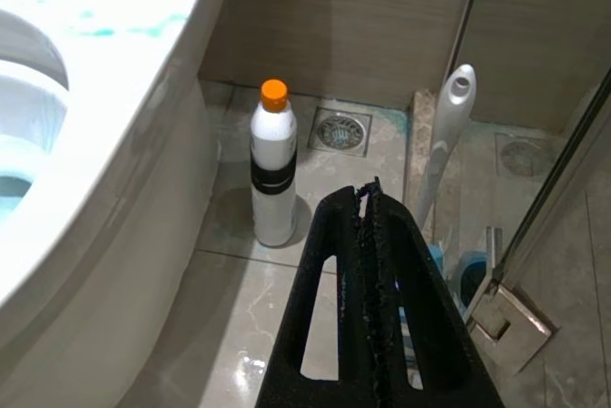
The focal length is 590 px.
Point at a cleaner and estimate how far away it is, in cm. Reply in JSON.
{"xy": [274, 164], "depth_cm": 74.1}
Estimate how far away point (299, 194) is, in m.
0.947
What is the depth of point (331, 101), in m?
1.068
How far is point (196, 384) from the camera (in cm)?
76.5
